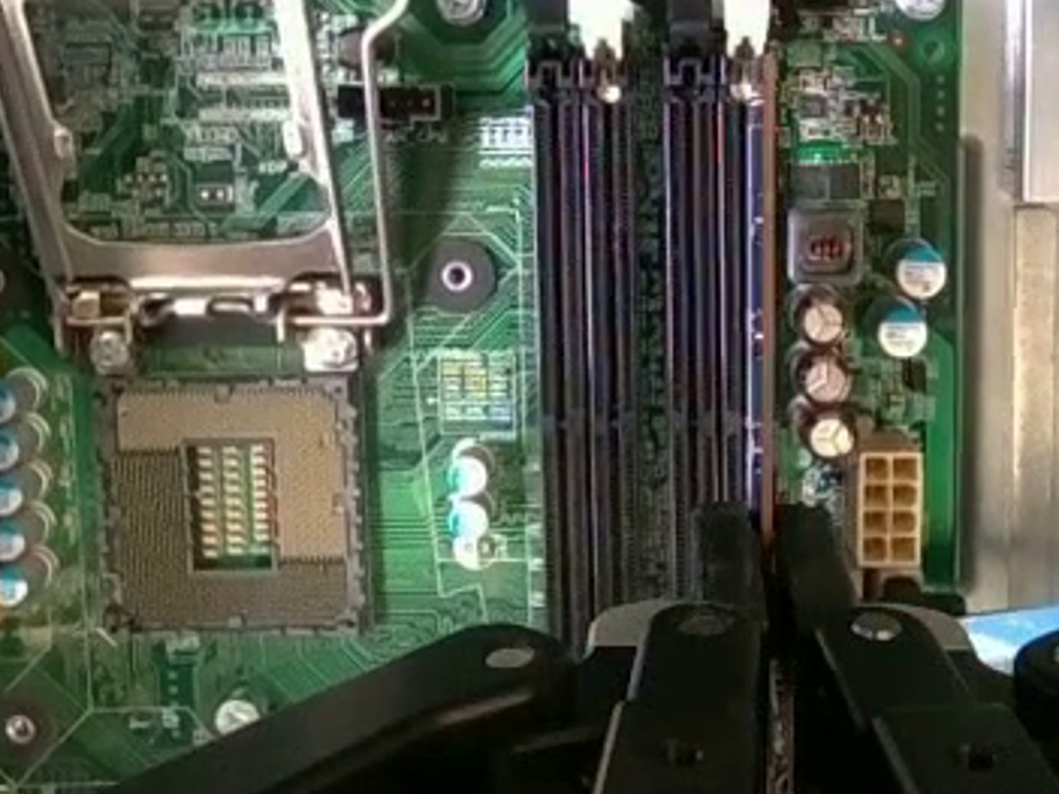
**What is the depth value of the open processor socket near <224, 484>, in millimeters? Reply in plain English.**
The open processor socket near <224, 484> sits 192 mm from the camera.

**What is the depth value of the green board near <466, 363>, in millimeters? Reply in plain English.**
The green board near <466, 363> sits 192 mm from the camera.

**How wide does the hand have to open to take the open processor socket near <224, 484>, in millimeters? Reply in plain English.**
The open processor socket near <224, 484> is approximately 39 mm in width.

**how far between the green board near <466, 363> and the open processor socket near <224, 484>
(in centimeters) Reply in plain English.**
A string stretched from the green board near <466, 363> to the open processor socket near <224, 484> would measure 4.4 cm.

